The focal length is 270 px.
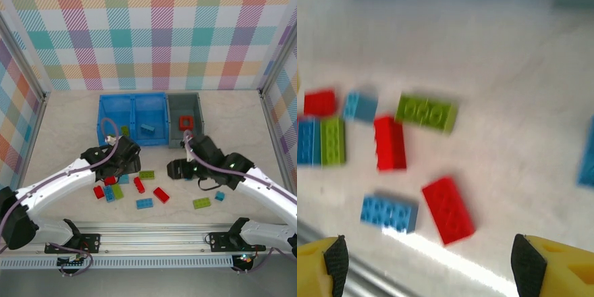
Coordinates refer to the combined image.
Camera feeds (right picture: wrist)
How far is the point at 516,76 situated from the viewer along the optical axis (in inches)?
10.99

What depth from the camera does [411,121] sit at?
29.0 centimetres

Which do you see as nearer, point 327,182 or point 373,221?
point 373,221

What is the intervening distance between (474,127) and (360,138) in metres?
0.149

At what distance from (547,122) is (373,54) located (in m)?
0.231

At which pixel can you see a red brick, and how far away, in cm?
(447, 209), 26.9 cm

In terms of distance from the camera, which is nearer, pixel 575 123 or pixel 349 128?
pixel 575 123

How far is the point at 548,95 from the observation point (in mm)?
267

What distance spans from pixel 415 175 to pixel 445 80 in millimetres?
115

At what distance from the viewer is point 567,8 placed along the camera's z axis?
10.57 inches

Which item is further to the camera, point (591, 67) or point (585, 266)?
point (591, 67)

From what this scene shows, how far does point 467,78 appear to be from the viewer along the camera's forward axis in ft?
0.972

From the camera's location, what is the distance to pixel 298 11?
1.318 ft

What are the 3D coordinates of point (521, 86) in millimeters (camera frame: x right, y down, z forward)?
(77, -63, 276)

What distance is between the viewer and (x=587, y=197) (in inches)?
9.75

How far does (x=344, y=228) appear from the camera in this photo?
0.333 m

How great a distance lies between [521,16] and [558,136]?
13.1 cm

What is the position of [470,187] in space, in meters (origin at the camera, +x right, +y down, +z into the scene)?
(0.026, 0.042, 0.284)
